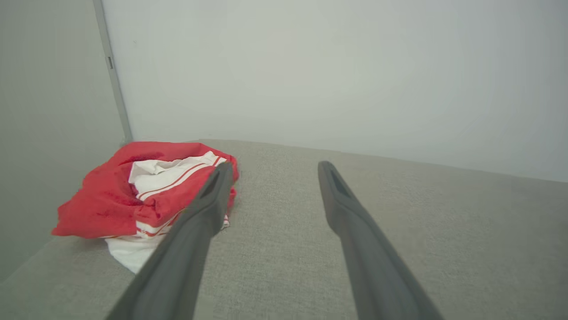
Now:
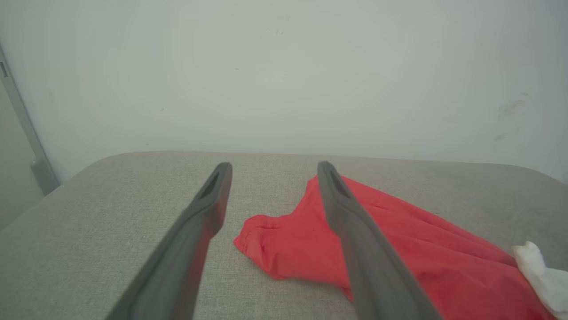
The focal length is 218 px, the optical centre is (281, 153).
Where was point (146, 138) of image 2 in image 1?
[216, 128]
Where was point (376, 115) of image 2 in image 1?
[440, 122]
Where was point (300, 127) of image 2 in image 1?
[358, 128]
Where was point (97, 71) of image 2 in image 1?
[184, 68]
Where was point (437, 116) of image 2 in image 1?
[508, 128]
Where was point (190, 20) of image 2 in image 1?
[268, 25]
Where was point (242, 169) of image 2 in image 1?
[308, 160]
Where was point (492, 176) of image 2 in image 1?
out of view
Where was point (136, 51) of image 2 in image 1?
[218, 52]
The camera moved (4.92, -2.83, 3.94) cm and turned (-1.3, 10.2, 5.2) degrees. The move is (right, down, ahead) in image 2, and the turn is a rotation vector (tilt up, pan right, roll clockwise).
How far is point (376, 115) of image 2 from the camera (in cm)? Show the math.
Same point in image 1: (440, 122)
Lens distortion: small
With the camera's turn undone = (440, 122) rotated by (1.3, -10.2, -5.2) degrees = (384, 109)
Disparity in x = 384 - 376 = 8 px, too small to triangulate
Estimated depth ≈ 63.1 cm
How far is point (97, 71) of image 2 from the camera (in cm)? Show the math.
Same point in image 1: (184, 68)
Lens distortion: too large to triangulate
Estimated depth ≈ 54.4 cm
